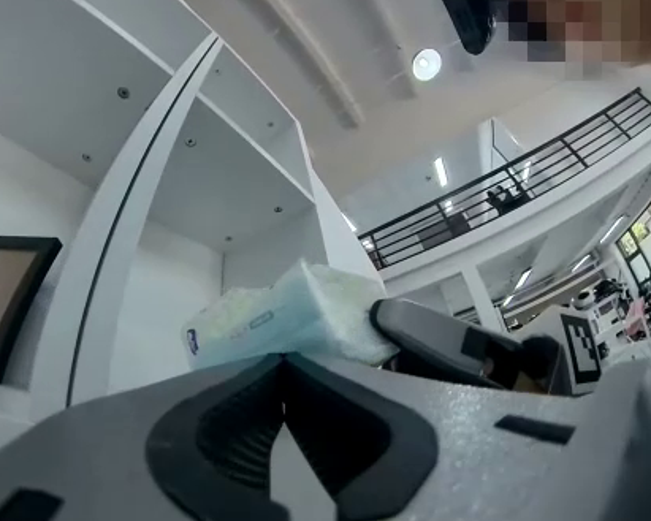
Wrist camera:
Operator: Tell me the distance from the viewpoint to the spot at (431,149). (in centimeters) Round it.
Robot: 476 centimeters from the camera.
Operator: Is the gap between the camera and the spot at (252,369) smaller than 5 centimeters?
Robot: nope
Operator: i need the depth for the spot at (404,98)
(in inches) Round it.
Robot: It's 162 inches away.
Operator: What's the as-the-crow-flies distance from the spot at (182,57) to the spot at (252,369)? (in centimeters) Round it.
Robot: Around 61 centimeters, point to point.
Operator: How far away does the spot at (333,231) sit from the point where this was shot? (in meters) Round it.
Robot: About 1.35 meters from the camera.
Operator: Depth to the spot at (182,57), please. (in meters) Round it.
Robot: 0.35 meters, roughly.
